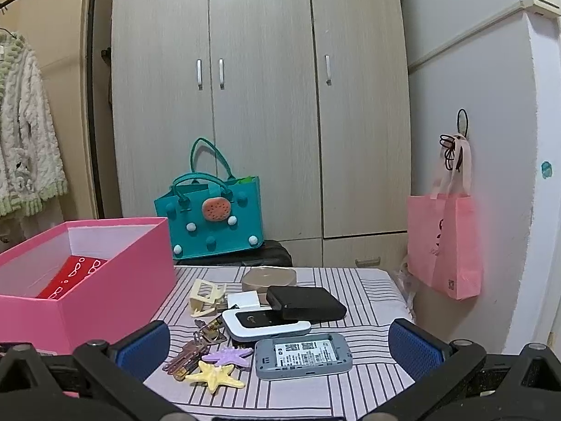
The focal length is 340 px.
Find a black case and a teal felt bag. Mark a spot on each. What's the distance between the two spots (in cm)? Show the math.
Black case: at (311, 304), depth: about 41.0 cm
Teal felt bag: at (212, 215), depth: about 95.6 cm
Offset in the image plane: about 27.6 cm
Depth offset = 95.6 - 41.0 = 54.6 cm
Straight-line distance = sqrt(offset in the image plane^2 + depth offset^2) = sqrt(27.6^2 + 54.6^2) = 61.2 cm
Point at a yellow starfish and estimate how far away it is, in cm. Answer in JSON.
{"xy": [215, 377], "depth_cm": 30.8}
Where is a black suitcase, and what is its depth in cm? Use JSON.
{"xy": [271, 254], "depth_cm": 104.7}
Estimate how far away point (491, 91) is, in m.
0.660
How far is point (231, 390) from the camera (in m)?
0.302
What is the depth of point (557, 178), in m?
0.532
